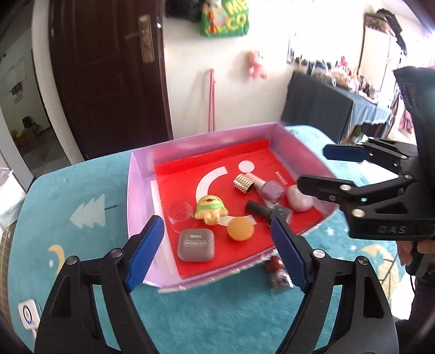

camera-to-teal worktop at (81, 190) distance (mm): 283
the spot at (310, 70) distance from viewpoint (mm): 1098
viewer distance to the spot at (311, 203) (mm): 254
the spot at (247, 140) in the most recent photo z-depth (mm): 347
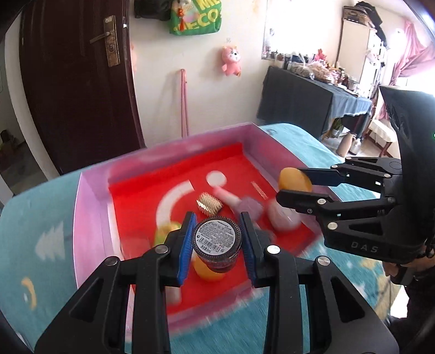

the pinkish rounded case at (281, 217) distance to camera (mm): 209
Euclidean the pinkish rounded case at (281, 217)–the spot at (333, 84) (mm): 1540
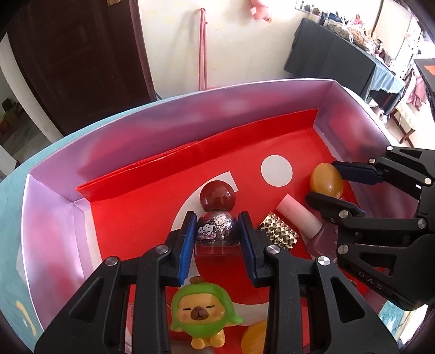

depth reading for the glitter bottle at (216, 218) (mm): 105
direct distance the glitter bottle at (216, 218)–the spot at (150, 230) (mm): 59
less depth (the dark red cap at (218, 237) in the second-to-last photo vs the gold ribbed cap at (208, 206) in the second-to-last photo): dark red cap
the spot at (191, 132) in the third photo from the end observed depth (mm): 1349
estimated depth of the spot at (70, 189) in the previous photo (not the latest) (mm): 247
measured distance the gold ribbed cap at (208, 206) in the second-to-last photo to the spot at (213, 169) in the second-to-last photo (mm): 90
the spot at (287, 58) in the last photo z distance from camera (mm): 1047
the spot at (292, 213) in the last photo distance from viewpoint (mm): 121
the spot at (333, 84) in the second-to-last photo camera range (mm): 1068
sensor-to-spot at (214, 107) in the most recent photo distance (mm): 112
